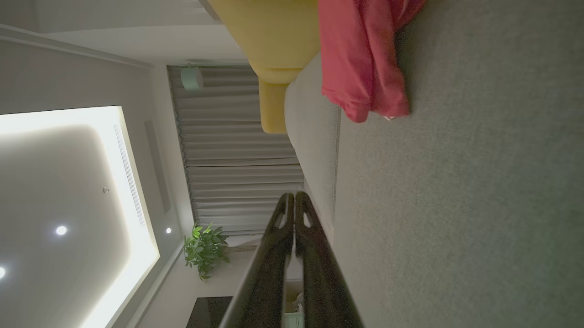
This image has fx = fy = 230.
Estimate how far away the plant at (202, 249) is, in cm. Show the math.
Physical size ~ 71.4 cm
Opposite edges: (185, 264), (222, 234)
Size in the image = sqrt((222 - 185)**2 + (264 - 234)**2) = 48 px
Depth = focal length * physical size / size in the image = 230 * 71.4 / 48 = 342.1 cm
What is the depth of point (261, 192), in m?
4.03
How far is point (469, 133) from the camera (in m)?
0.13
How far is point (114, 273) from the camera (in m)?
2.67
